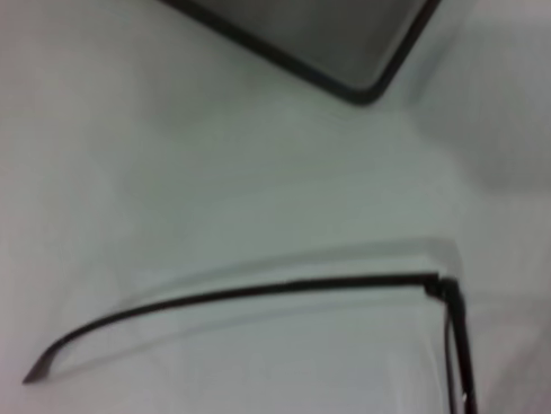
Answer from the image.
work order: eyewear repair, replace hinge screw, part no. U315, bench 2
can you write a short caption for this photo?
a blurry close-up of part of a pair of glasses and the corner of a dark-edged object on a pale surface.

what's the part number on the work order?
part no. U315

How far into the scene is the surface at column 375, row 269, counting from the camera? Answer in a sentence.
That's 21.1 cm.

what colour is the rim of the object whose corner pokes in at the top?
its rim is black.

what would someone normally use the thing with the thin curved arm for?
it looks like a pair of glasses, which people wear over their eyes, usually to see better.

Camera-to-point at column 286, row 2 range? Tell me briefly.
Roughly 22.6 cm from the viewpoint.

